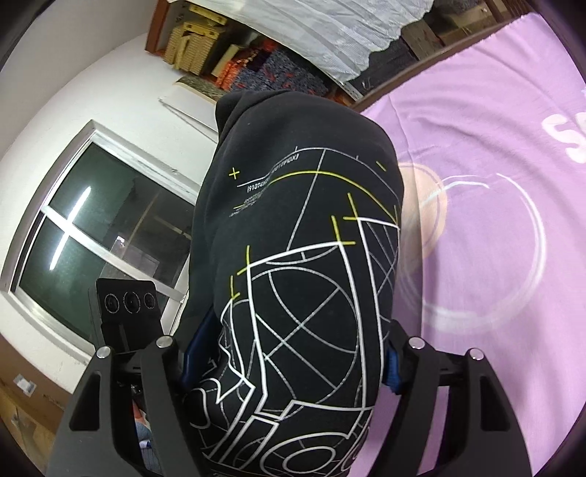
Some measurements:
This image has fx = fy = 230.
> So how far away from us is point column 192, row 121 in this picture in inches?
about 45.7 inches
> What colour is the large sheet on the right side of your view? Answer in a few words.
Light purple.
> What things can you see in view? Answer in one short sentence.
I can see a dark printed piece of fabric, my gripper, a light purple sheet, a window and a shelf with items on it.
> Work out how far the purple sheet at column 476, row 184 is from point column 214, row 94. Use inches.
about 62.7 inches
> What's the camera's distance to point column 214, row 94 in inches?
about 48.6 inches
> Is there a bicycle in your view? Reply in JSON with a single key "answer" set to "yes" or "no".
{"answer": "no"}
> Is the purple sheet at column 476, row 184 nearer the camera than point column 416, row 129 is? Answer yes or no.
yes
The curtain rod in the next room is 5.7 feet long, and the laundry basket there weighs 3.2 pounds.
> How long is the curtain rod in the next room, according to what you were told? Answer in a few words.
5.7 feet.
